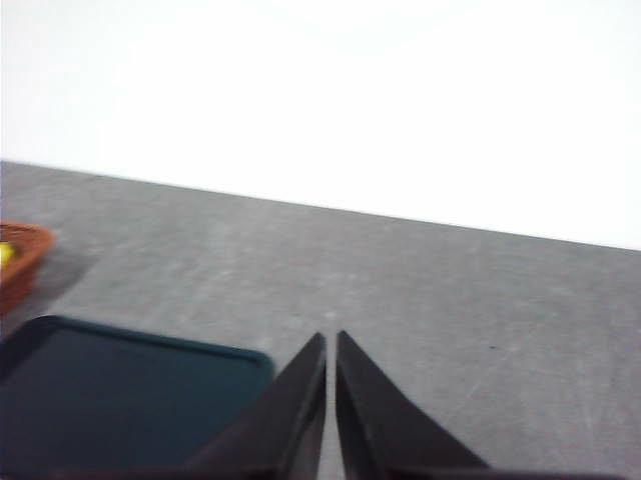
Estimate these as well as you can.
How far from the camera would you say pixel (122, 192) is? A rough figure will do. 76 cm
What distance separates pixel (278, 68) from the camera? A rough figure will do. 68 cm
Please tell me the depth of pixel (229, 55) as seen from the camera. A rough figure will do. 68 cm
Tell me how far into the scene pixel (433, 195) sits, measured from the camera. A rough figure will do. 73 cm
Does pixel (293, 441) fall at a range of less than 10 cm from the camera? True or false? true
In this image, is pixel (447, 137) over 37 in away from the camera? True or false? false
